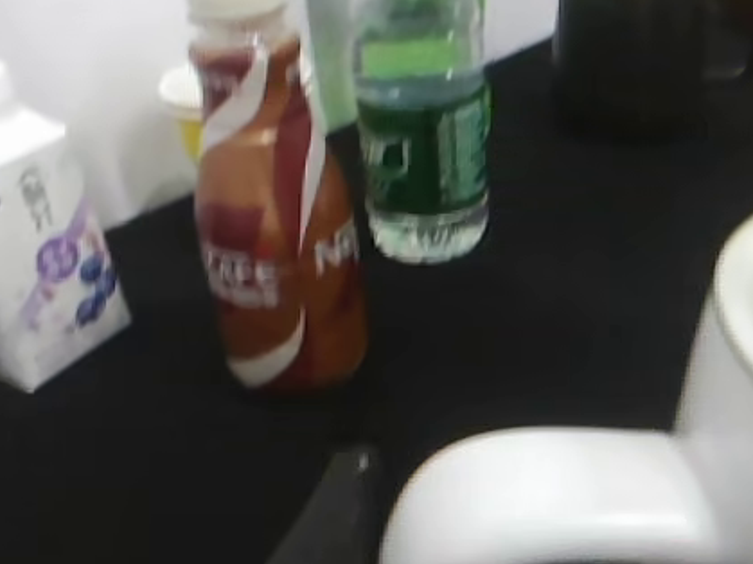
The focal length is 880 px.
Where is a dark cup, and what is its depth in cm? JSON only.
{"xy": [622, 49], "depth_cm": 49.6}
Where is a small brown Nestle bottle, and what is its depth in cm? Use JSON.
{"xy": [268, 220], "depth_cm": 29.4}
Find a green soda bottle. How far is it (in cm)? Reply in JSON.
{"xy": [421, 112], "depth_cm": 37.5}
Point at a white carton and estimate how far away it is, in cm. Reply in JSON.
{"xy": [2, 229], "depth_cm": 32.8}
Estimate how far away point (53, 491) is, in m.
0.297
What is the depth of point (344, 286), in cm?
31.7
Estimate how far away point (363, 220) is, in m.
0.448
